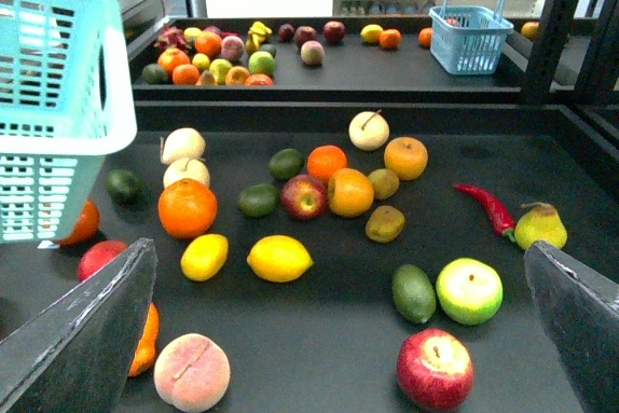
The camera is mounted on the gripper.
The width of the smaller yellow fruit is 8.0 cm.
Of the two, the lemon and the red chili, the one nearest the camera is the lemon.
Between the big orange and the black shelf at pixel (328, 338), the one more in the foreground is the black shelf.
